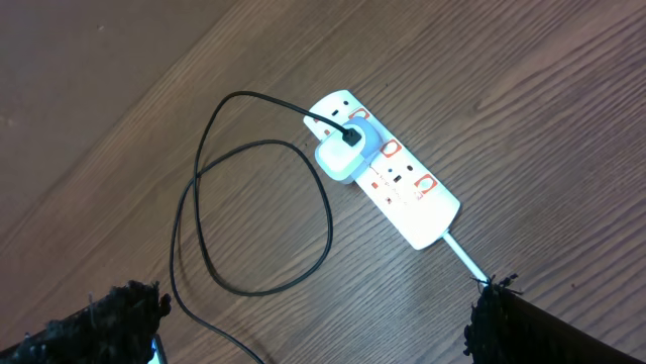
Could you tell me the width of the plug at (x=346, y=151) in meters? Round it.
~0.07 m
For this image, determine the depth of the plug at (x=346, y=151). In meters, please. Round it.
~0.34 m
